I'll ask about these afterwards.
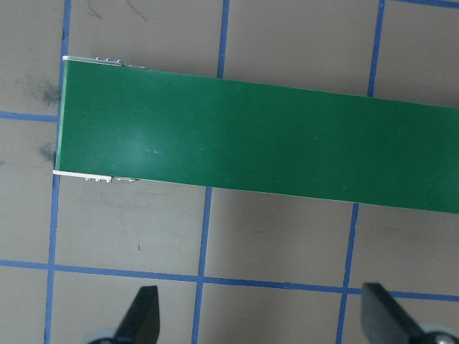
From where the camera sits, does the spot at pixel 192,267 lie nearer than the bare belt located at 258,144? Nope.
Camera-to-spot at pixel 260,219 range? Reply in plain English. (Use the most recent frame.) The camera is 53.5 centimetres from the spot at pixel 260,219.
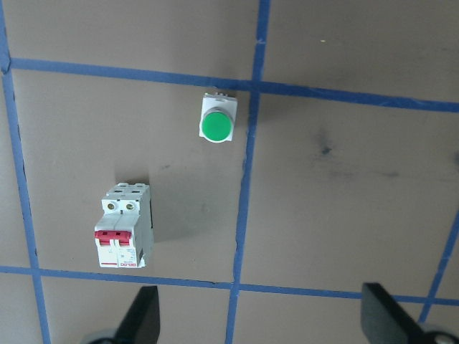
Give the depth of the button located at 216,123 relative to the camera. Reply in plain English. 26.9 centimetres.
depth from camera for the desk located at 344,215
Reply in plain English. Roughly 36.8 centimetres.
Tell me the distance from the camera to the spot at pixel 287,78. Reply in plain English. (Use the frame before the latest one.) The camera is 52.2 centimetres from the spot at pixel 287,78.
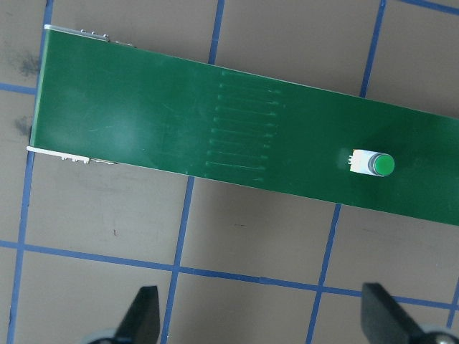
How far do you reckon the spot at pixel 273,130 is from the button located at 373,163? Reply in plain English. About 13.4 centimetres apart.
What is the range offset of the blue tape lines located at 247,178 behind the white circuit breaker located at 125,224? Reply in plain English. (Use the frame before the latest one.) 5.7 centimetres, approximately.
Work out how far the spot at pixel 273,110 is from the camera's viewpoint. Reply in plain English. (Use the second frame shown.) Estimated at 32.7 centimetres.
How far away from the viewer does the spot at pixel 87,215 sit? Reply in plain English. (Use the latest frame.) Maybe 51.0 centimetres.
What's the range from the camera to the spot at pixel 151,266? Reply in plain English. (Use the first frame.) 53.5 centimetres, roughly.
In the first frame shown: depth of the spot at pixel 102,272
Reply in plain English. Approximately 53.3 centimetres.
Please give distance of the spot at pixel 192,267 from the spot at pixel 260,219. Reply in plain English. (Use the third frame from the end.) Straight line: 13.4 centimetres.
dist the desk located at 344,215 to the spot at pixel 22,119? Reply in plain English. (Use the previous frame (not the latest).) Around 35.1 centimetres.
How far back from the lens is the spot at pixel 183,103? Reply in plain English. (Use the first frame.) 45.0 centimetres.
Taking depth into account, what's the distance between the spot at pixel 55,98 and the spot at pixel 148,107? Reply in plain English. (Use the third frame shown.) roughly 11.7 centimetres
